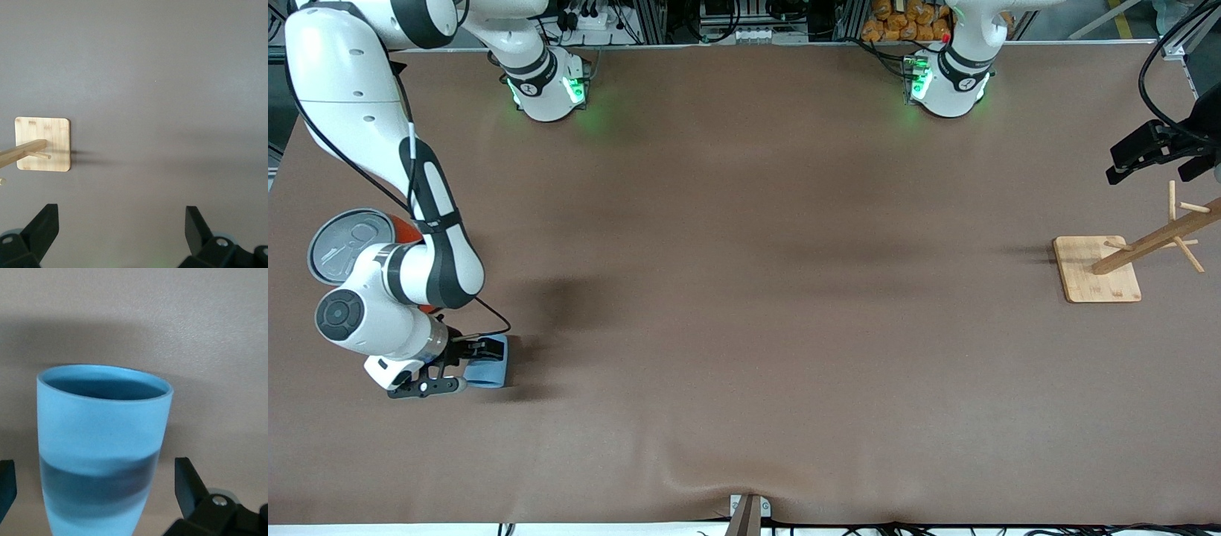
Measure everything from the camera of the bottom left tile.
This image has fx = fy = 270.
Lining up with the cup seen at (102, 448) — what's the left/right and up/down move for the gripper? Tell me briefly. Approximately 0.004 metres to the right and 0.023 metres up.
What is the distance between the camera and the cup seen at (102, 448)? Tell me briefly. That's 0.139 metres.
